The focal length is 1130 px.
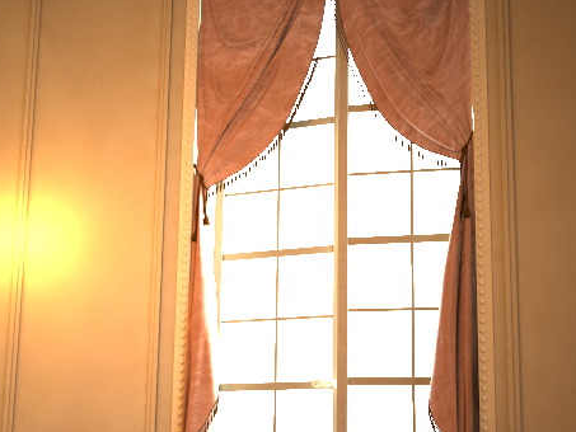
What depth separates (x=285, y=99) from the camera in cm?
522

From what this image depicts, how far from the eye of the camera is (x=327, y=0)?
17.4 ft

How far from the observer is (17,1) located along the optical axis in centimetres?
553

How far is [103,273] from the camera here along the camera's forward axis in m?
5.17

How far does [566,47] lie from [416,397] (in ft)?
5.08

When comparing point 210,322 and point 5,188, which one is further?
point 5,188

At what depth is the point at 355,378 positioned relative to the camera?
4856 mm

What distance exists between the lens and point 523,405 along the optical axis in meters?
4.37

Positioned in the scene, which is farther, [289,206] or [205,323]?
[289,206]

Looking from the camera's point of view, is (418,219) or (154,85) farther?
(154,85)

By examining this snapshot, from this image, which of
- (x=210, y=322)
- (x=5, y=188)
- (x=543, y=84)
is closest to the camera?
(x=543, y=84)

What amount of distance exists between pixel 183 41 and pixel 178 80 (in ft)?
0.66

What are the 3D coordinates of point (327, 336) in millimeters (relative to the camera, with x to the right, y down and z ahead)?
(175, 541, 5073)

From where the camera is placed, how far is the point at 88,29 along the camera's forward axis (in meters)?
5.50

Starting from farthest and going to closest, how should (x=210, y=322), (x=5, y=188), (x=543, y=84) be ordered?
(x=5, y=188)
(x=210, y=322)
(x=543, y=84)

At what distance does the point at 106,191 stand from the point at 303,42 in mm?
1146

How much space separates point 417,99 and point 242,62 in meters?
0.87

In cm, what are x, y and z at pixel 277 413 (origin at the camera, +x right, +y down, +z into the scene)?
(-5, 89, 507)

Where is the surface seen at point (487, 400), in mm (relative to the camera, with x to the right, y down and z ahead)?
(779, 726, 4452)

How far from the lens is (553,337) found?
14.3ft

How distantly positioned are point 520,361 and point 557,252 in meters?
0.44

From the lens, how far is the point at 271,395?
5098 millimetres

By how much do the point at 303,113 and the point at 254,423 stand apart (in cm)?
148
